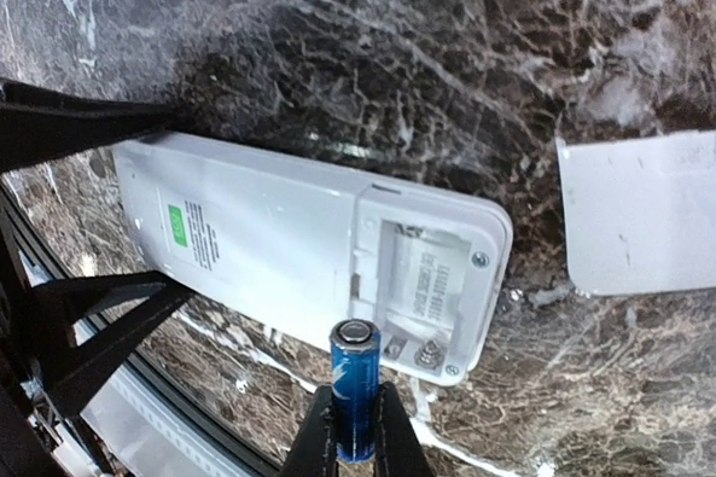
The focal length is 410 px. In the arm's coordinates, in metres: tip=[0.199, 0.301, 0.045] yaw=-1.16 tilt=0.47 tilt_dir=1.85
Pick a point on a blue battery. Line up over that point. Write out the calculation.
Blue battery: pixel (354, 382)
Where the gripper would land: (388, 348)
Gap right in the picture ≈ 0.005 m, after correcting for the viewing angle (in raw pixels, the point is left of the landing spot)
Gap up in the picture ≈ 0.019 m, after correcting for the viewing angle (in raw pixels, the point is below the landing spot)
Picture right, in the arm's axes = (cos(yaw), sin(yaw)) = (cos(-1.16), sin(-1.16)) = (0.399, -0.917)
Picture up, in the arm's axes = (-sin(yaw), cos(yaw)) = (0.917, 0.399)
Move = gap right × picture right + gap up × picture up = 0.005 × (0.399, -0.917) + 0.019 × (0.917, 0.399) = (0.019, 0.003) m
Goal = tip + move = (0.199, 0.301) + (0.019, 0.003) = (0.218, 0.304) m
Distance to move = √(0.019² + 0.003²) = 0.019 m
Lined up before moving (within 0.02 m)? 0.019 < 0.02, so yes
